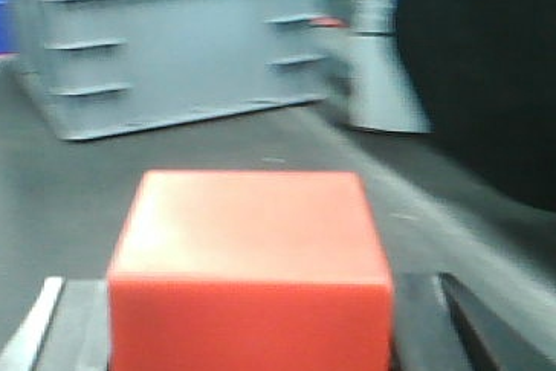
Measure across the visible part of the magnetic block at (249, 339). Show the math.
True size: about 3.2 cm
Opposite edges: (110, 339), (391, 339)
Apparent size = 391 - 110 = 281 px
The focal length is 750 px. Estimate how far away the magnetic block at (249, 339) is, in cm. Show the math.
Distance from the camera = focal length * true size / apparent size = 750 * 3.2 / 281 = 8.5 cm
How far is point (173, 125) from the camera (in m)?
1.073
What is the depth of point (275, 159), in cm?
93.4
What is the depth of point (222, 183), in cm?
10.7
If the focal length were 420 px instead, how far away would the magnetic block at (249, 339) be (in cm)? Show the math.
Distance from the camera = focal length * true size / apparent size = 420 * 3.2 / 281 = 4.8 cm
